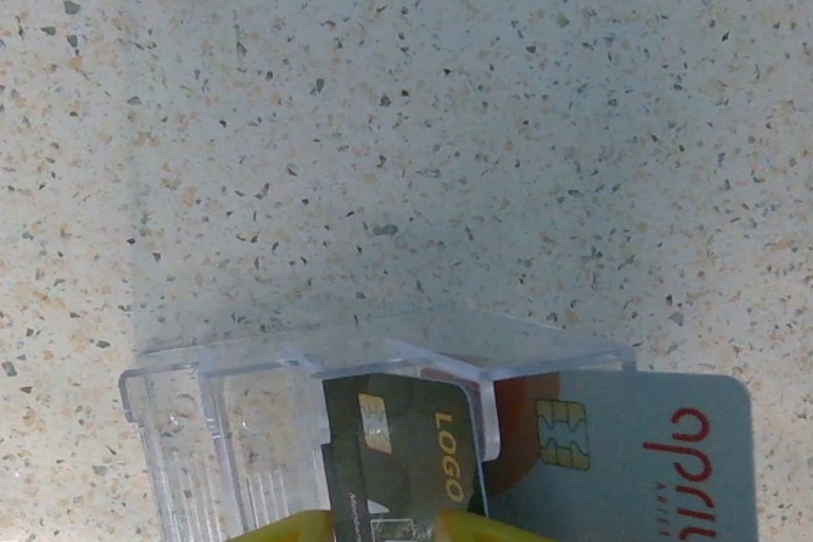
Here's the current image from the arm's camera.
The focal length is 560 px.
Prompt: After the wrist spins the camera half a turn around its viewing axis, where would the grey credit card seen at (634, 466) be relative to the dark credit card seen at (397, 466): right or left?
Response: left

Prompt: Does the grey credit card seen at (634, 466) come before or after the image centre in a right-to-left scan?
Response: before

